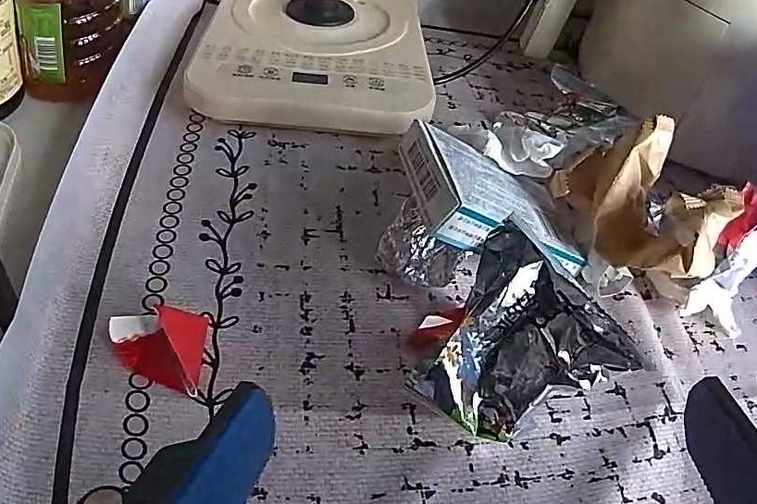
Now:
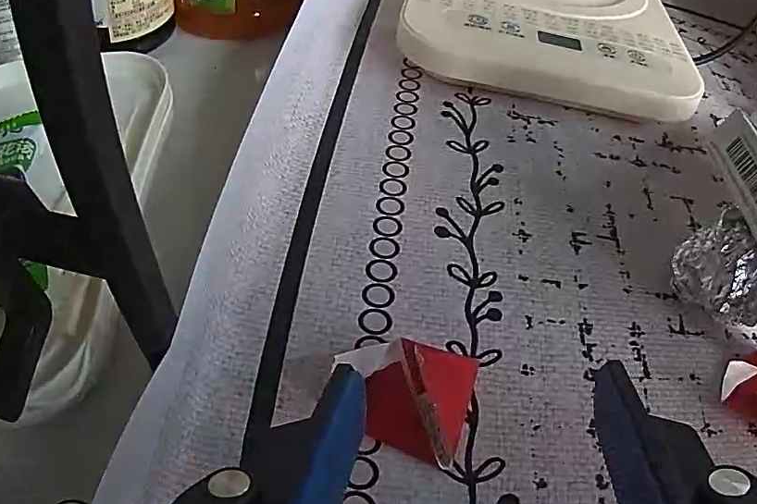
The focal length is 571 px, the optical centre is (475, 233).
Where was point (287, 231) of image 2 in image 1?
[97, 244]
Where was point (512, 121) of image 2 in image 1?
[270, 148]
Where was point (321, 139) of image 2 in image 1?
[125, 174]
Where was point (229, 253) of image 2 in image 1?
[55, 261]
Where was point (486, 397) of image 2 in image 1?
[226, 348]
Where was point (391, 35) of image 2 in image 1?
[180, 88]
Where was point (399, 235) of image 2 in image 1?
[173, 241]
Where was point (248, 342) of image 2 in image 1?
[70, 322]
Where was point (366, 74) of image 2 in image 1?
[162, 121]
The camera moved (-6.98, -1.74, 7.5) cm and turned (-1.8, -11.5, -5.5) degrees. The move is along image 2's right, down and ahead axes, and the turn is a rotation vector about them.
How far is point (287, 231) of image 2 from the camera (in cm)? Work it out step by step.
In image 1: (97, 244)
Lens distortion: too large to triangulate
Depth by eye ≈ 20.5 cm
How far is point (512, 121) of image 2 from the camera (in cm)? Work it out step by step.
In image 1: (270, 148)
Lens distortion: too large to triangulate
Depth by eye ≈ 27.8 cm
